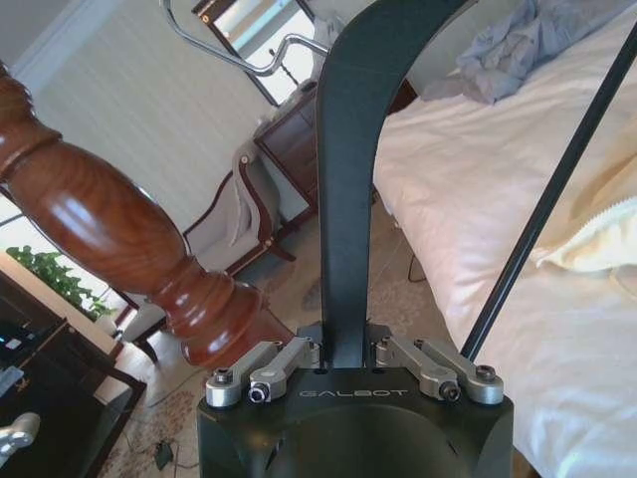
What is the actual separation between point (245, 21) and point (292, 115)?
0.889 m

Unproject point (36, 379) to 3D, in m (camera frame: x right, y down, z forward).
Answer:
(-1.798, 0.855, 2.436)

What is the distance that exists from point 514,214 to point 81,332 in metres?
4.882

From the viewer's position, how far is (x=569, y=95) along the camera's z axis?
71.5 centimetres

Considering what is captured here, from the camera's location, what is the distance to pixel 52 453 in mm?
2496

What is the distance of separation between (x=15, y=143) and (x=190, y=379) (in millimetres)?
2568

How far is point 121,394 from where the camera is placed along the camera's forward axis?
9.844 ft

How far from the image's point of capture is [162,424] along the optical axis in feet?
7.583

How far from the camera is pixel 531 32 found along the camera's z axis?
91.2 centimetres

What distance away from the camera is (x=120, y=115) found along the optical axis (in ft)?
10.892

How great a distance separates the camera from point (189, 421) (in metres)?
2.128

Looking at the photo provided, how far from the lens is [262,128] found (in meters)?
3.018

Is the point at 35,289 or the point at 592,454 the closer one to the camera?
the point at 592,454

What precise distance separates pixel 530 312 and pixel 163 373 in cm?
310.9

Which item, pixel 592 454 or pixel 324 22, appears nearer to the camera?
pixel 592 454

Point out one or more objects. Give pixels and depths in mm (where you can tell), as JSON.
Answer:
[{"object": "red-brown wooden post", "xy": [120, 240], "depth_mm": 292}, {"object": "dark clothes hanger", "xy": [350, 168]}]

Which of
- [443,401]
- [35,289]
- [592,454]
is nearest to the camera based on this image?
[443,401]

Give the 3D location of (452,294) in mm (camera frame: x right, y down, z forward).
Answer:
(175, 68, 527)
